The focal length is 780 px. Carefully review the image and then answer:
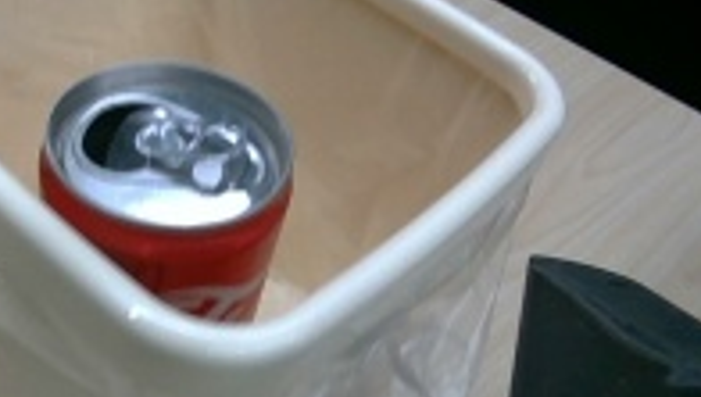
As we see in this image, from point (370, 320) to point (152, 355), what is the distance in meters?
0.053

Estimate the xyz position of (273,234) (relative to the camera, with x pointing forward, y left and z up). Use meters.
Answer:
(0.172, 0.017, -0.008)

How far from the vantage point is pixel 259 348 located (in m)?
0.140

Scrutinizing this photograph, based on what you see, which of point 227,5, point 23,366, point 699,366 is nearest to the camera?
point 699,366

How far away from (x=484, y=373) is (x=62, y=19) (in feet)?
0.746

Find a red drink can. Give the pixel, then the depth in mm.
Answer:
(173, 191), 158 mm

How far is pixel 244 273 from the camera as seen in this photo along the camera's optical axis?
0.169m

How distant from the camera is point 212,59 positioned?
0.307 meters

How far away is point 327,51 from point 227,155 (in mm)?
118

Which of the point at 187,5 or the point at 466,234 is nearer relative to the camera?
the point at 466,234

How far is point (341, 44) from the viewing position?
0.896 feet

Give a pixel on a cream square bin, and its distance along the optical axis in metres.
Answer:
(187,345), 0.136 metres

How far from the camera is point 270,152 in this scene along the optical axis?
17.2 centimetres

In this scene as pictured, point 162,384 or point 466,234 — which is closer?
point 162,384

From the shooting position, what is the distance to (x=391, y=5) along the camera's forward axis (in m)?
0.256

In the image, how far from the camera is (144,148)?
165mm

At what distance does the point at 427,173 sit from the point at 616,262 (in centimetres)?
19.4

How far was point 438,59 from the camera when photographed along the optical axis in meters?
0.254

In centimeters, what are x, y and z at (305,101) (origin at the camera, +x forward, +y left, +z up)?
(29.3, 1.8, 3.6)
